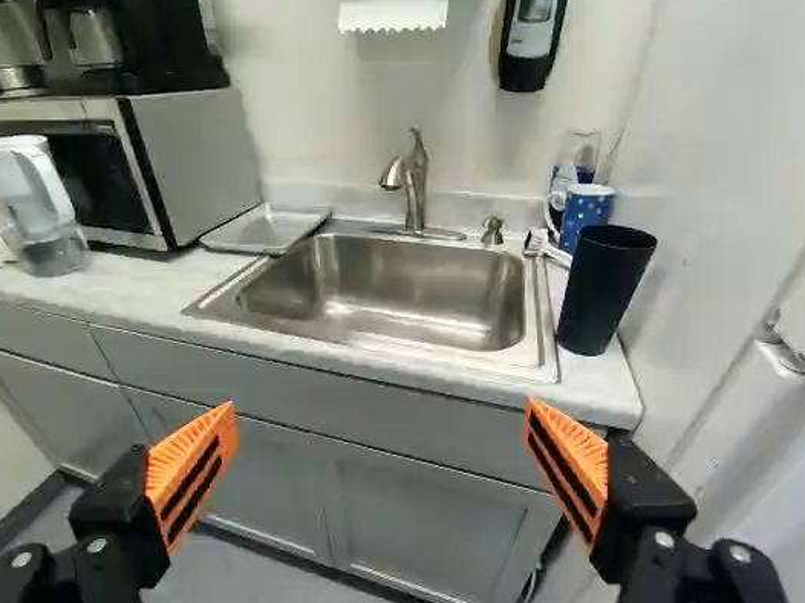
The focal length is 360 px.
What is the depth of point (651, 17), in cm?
65.6
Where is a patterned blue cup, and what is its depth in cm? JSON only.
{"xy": [588, 207], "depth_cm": 71.6}
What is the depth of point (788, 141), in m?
0.271
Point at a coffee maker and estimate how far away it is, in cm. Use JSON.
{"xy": [98, 19], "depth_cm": 70.6}
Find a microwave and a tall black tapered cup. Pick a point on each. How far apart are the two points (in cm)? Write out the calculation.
Microwave: pixel (156, 169), depth ≈ 72.5 cm
Tall black tapered cup: pixel (612, 256), depth ≈ 43.4 cm
Gap across the image ≈ 76.3 cm
Depth gap = 72.5 - 43.4 = 29.1 cm
Total distance = sqrt(gap across the image^2 + depth gap^2) = sqrt(76.3^2 + 29.1^2) = 81.7 cm
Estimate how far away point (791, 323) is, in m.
0.248
